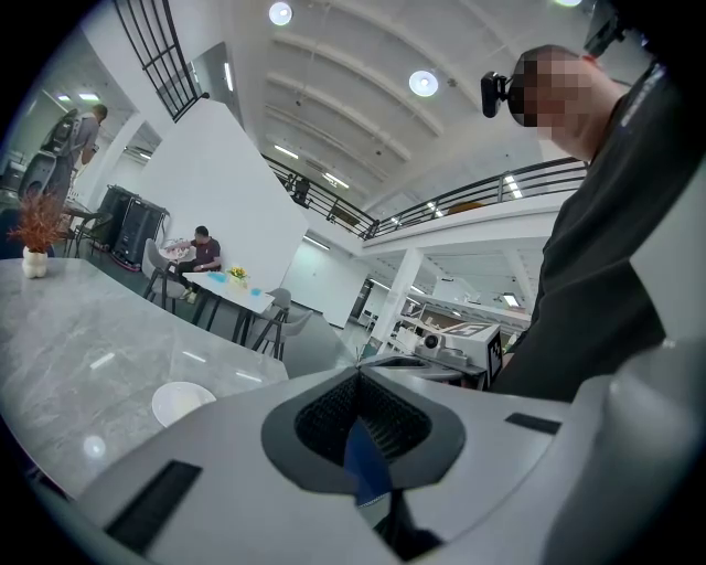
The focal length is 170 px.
### Between point x=360, y=323 and point x=489, y=222, which is at greater depth?
point x=360, y=323

### is point x=354, y=152 closer than 40 ft to the camera
yes

### camera to point x=253, y=166 distance pls
(Unit: feet) A rough figure will do.
8

### Report the depth value at point x=504, y=235. (Unit: feet) A rough figure will do.
5

### Give me the range from the camera to point x=291, y=247. (Unit: feet) A rough figure will do.
10

### Is point x=479, y=332 nearer than 0.8 ft to the camera or not?
yes

